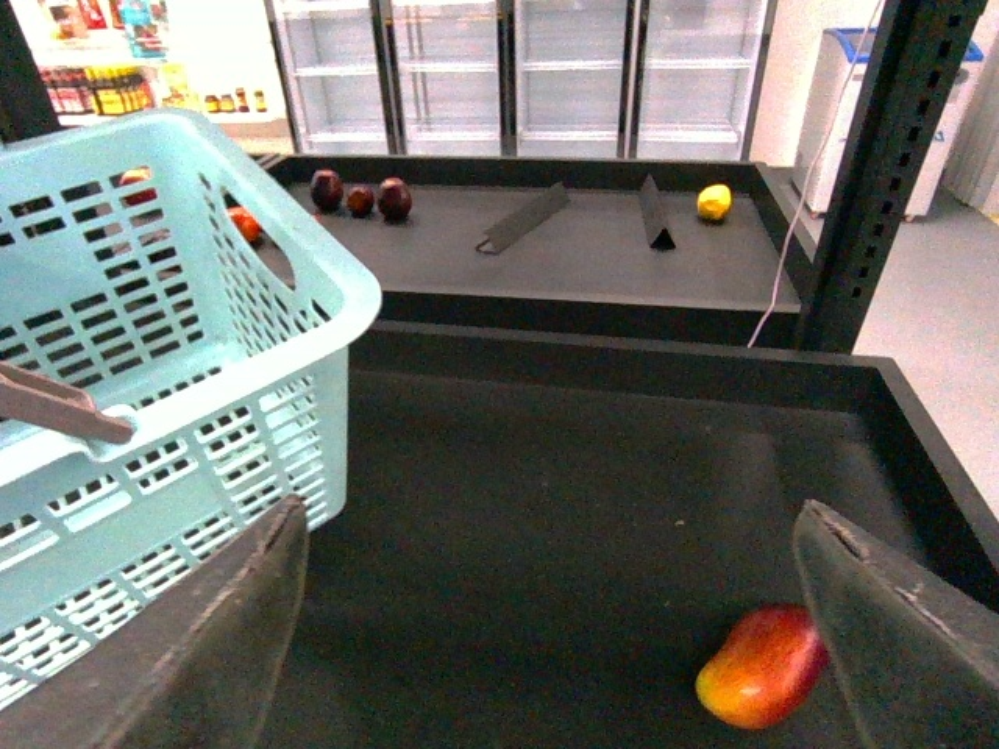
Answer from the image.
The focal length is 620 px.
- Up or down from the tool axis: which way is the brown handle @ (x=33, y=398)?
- Down
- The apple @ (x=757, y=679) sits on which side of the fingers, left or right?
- Right
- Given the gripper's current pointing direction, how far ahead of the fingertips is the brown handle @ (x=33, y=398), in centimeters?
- About 8.6 centimeters
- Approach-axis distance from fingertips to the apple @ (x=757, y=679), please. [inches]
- About 7.6 inches
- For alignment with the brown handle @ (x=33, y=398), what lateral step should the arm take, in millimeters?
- 153 millimeters left
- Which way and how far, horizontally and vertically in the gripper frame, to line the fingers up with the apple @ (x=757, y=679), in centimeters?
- 17.1 centimeters right, then 32.4 centimeters down
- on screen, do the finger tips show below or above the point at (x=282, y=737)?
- Above
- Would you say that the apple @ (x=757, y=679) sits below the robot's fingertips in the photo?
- Yes
